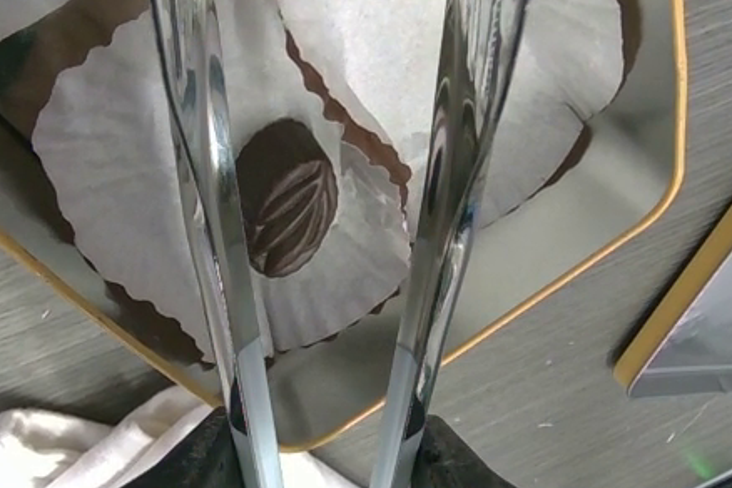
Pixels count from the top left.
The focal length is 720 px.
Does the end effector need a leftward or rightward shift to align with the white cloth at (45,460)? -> left
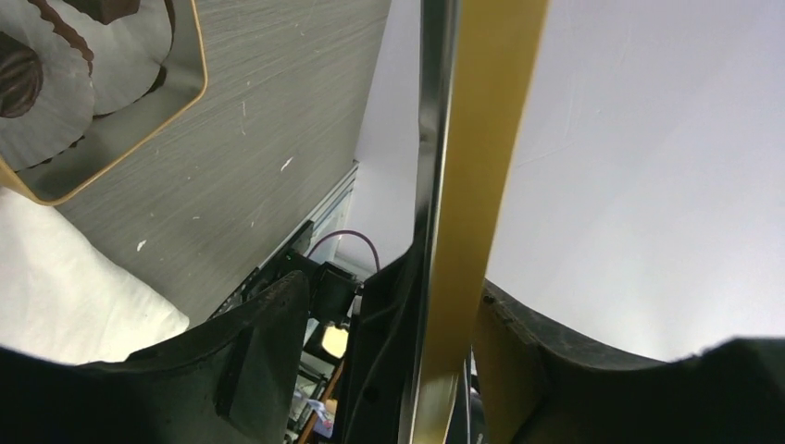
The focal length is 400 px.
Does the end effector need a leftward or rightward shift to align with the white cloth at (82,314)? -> left
